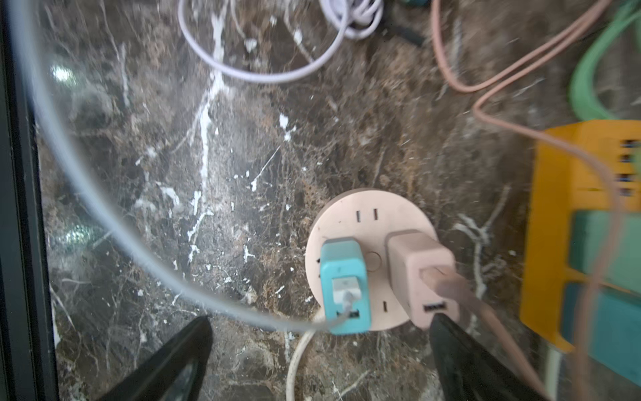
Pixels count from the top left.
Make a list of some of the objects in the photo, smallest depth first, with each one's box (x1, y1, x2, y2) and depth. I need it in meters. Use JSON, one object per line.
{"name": "pink cable", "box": [420, 269, 546, 397], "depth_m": 0.097}
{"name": "blue power adapter", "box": [320, 238, 372, 335], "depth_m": 0.121}
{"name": "pink charger", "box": [387, 231, 460, 329], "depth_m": 0.122}
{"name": "round pink power strip", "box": [305, 188, 438, 331], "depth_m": 0.164}
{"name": "yellow power strip", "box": [520, 120, 641, 352], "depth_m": 0.164}
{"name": "white cable", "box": [544, 343, 563, 401], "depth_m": 0.188}
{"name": "white cable", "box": [286, 308, 325, 401], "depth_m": 0.189}

